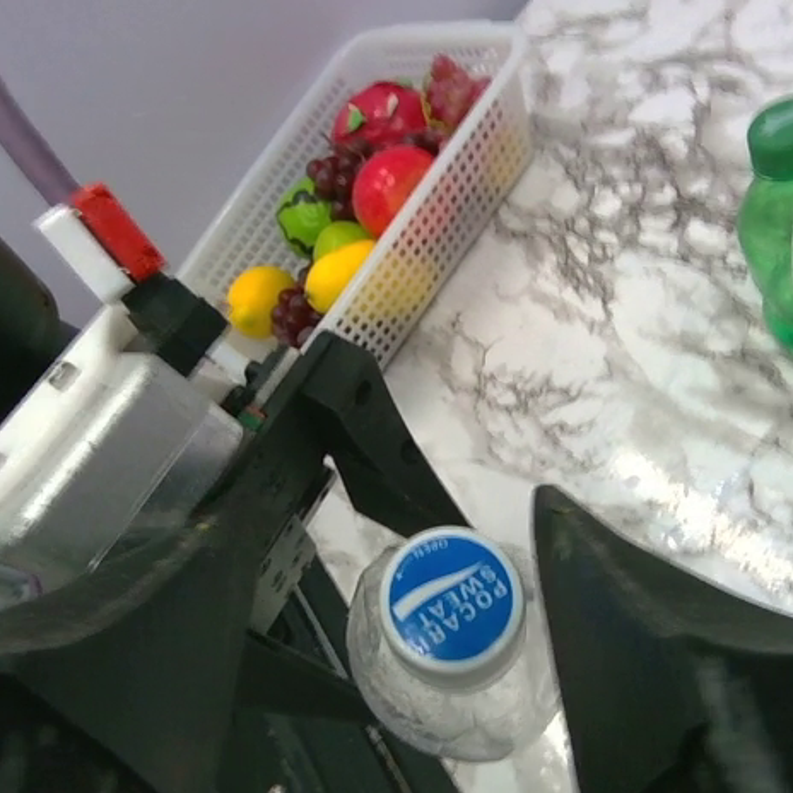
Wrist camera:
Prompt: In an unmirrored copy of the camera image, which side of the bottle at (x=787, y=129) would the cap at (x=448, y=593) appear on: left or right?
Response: left

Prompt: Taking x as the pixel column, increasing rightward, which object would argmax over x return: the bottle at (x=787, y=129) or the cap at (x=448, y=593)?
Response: the bottle

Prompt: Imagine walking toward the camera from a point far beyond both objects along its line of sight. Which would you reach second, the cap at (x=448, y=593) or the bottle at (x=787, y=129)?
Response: the cap

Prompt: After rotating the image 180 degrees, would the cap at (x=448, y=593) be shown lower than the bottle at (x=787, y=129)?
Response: no

